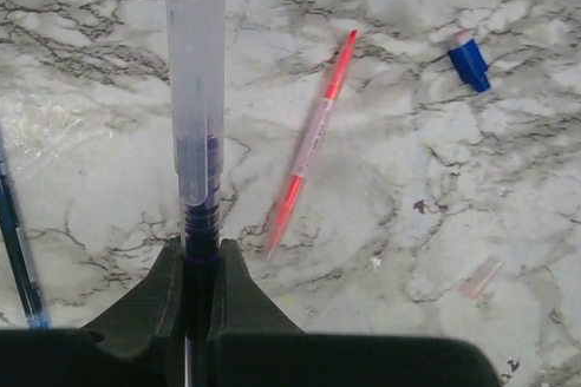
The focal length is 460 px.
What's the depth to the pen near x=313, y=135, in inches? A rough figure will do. That's 10 in.
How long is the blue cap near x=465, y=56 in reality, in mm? Probably 40 mm.
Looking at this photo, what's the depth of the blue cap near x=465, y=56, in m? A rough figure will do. Around 0.28 m.
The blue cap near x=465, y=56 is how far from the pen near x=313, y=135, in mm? ~111 mm
